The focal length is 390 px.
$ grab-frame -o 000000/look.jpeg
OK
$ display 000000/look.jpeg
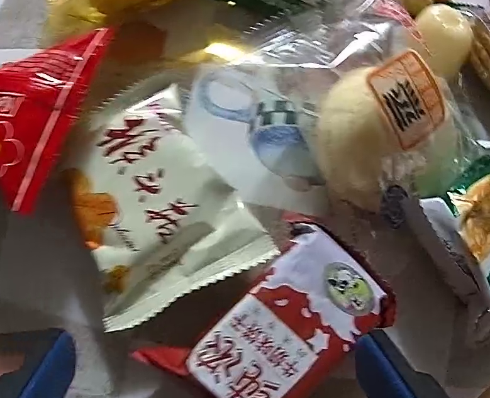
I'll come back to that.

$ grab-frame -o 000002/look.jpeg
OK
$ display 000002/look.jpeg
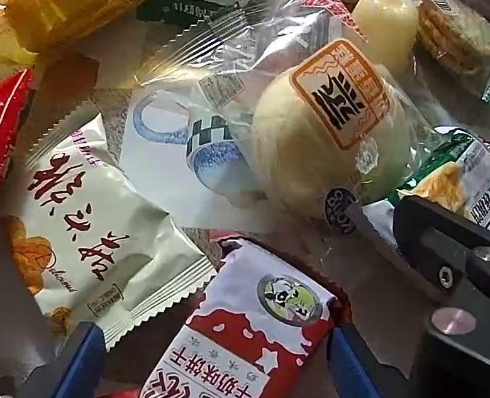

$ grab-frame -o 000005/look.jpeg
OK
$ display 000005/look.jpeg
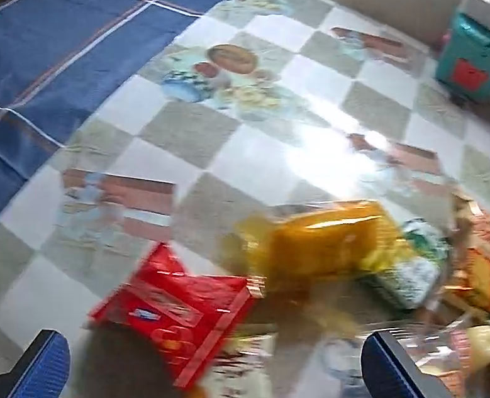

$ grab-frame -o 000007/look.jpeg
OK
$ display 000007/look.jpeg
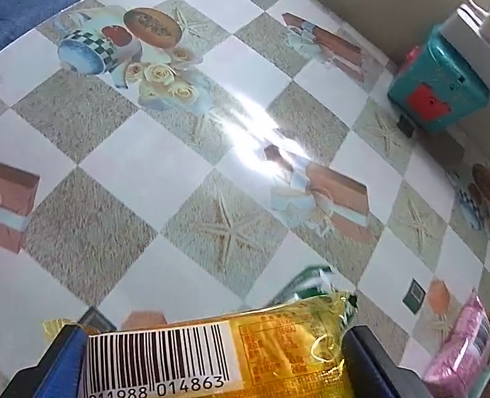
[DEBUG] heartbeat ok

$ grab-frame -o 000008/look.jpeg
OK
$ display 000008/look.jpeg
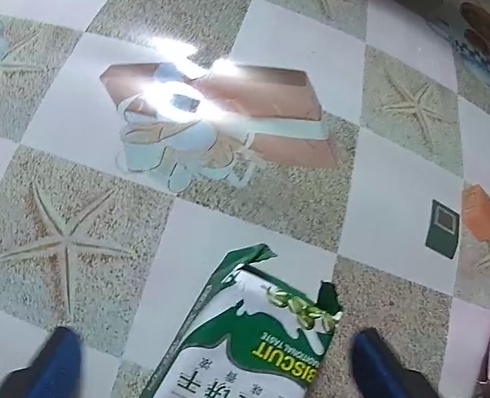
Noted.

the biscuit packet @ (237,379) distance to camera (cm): 10
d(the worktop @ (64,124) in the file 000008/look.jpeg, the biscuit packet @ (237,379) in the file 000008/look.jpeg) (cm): 11
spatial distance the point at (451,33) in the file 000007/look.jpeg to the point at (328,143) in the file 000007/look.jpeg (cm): 17
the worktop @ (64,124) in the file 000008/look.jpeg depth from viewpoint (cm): 14
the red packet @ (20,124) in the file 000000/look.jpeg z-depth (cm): 11
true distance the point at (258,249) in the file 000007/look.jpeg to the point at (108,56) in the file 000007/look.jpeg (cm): 18
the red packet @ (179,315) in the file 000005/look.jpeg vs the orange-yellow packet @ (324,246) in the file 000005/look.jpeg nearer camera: red packet
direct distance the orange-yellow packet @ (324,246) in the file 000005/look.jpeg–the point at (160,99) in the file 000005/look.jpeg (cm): 20
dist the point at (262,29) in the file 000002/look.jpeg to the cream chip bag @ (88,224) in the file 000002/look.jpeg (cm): 9
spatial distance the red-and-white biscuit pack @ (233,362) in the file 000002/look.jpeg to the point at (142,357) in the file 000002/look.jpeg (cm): 4
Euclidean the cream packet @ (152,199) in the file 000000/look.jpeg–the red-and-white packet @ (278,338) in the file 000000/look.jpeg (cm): 6
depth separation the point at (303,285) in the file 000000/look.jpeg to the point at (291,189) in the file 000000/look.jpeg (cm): 4
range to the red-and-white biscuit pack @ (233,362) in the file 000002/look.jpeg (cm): 11
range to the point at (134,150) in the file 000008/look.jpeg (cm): 14
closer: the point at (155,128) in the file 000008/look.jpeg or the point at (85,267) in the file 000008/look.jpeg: point at (85,267) in the file 000008/look.jpeg
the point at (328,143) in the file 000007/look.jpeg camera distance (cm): 31
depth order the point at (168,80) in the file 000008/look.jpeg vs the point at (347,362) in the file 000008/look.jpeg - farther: point at (168,80) in the file 000008/look.jpeg
